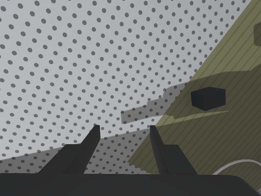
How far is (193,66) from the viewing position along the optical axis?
178mm

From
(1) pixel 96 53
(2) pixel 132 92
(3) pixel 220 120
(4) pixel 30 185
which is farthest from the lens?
(3) pixel 220 120

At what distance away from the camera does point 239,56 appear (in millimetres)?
185

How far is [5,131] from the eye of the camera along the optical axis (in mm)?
159

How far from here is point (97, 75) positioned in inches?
6.27

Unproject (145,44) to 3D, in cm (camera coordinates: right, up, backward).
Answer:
(2.2, 7.8, -15.9)

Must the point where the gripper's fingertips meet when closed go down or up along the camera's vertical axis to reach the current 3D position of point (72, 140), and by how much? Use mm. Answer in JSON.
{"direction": "down", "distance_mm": 23}

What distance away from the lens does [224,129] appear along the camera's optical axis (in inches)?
8.52

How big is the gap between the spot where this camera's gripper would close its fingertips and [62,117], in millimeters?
100

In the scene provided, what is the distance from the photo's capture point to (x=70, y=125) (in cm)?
17.1

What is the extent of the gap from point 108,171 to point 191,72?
0.23 meters

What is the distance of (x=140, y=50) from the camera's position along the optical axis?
0.16 m

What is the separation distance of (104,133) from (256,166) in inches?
14.30

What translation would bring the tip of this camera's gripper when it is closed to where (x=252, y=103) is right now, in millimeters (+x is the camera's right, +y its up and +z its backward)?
(246, 36, -63)

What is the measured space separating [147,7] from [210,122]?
0.22 metres

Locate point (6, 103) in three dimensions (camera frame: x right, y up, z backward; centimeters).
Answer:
(-17.3, -0.7, -15.1)

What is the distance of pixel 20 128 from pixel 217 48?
1.086 feet

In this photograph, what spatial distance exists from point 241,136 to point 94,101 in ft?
1.00

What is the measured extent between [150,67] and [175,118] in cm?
10.1

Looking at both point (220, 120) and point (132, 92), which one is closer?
point (132, 92)

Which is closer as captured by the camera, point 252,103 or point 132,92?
point 132,92

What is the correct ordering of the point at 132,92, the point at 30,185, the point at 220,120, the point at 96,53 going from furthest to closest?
the point at 220,120, the point at 132,92, the point at 96,53, the point at 30,185

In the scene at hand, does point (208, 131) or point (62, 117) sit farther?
point (208, 131)

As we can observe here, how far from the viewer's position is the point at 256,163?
25.3cm

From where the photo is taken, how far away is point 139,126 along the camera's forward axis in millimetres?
188

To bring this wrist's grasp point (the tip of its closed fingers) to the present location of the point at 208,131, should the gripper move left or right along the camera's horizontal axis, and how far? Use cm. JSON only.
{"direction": "right", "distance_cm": 16.0}

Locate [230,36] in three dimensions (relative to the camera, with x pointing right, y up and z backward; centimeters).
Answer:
(16.2, 10.0, -17.5)
